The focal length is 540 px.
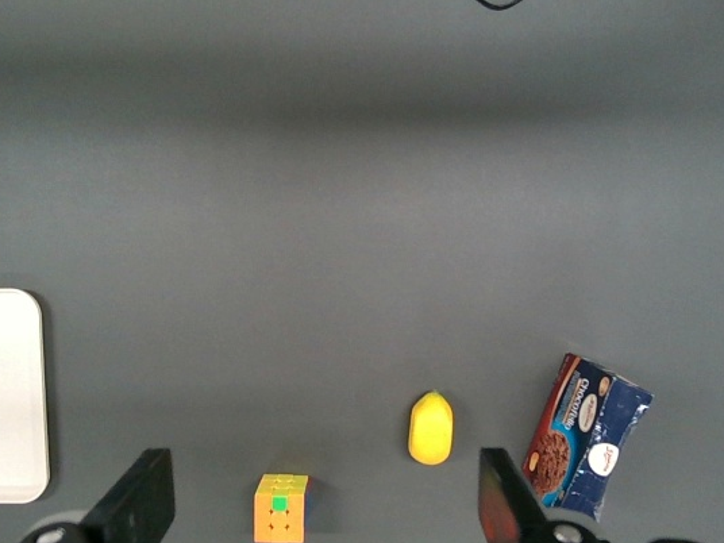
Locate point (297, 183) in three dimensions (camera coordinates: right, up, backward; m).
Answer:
(-0.071, 0.098, -0.595)

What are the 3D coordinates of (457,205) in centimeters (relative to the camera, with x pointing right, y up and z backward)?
(10.5, 7.2, -59.2)

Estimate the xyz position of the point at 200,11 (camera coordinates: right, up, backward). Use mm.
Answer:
(-176, 283, -585)

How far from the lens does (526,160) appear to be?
1.934ft

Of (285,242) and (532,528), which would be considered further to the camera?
(285,242)

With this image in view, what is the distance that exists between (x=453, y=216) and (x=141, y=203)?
0.348 metres

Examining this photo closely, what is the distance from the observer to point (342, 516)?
622mm

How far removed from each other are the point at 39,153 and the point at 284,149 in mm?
273

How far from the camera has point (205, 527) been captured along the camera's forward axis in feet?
2.060

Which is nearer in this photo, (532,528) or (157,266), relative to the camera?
(532,528)

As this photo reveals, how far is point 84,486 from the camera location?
64.1 cm

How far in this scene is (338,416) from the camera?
2.009 feet

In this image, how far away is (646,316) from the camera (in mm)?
599

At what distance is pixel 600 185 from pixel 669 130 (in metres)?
0.092

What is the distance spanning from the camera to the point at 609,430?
1.724 ft

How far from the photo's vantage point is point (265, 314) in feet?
1.987

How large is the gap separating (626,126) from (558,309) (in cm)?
21.1

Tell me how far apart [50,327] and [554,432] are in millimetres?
572

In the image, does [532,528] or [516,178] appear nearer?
[532,528]

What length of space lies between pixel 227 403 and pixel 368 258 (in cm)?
23.2

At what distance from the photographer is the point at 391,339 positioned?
0.604 m
